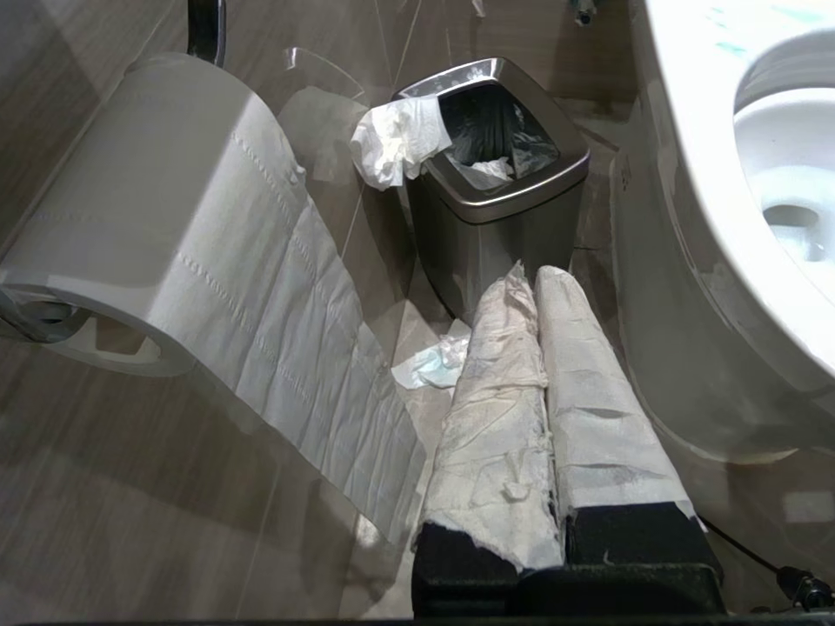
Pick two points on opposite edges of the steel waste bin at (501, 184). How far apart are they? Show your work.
True span: about 22.3 cm
Edges: (409, 202), (588, 169)
Span in the image = sqrt((588 - 409)^2 + (202 - 169)^2) = 182 px
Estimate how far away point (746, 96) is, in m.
0.564
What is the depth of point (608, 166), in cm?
107.1
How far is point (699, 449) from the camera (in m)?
0.809
